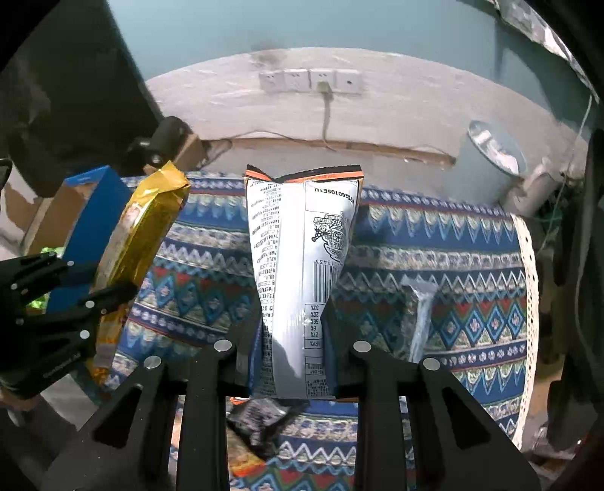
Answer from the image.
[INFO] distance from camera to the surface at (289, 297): 102 mm.
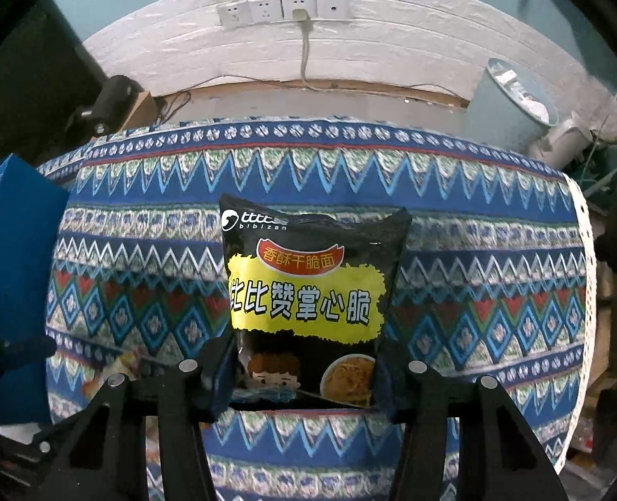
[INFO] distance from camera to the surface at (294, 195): 193 mm.
